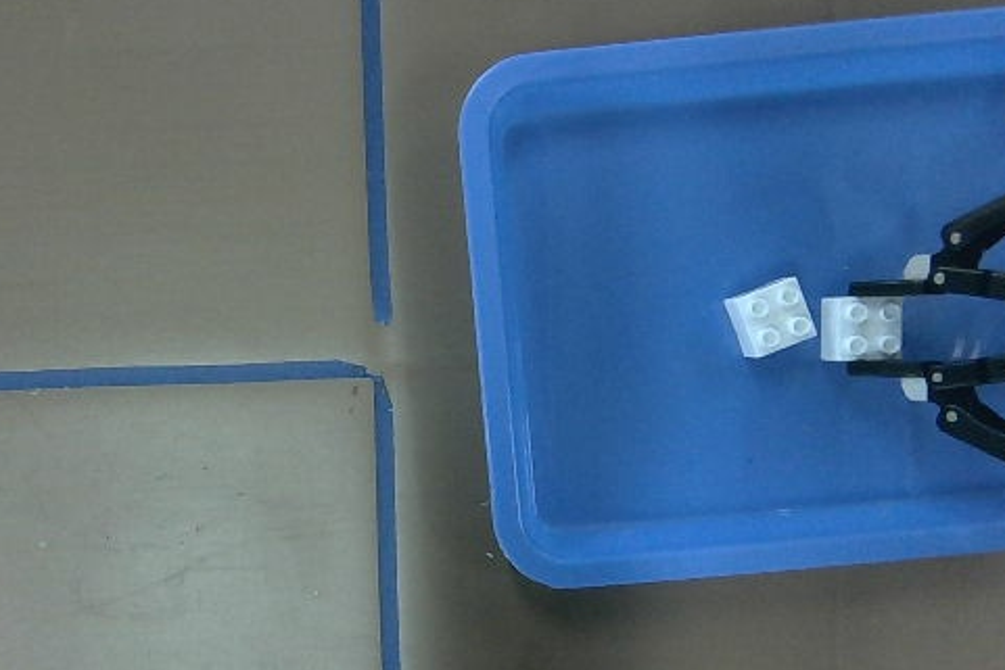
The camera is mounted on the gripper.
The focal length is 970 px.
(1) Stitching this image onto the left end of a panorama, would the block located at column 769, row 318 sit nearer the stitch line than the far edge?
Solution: yes
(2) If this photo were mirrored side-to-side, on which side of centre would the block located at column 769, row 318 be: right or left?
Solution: left
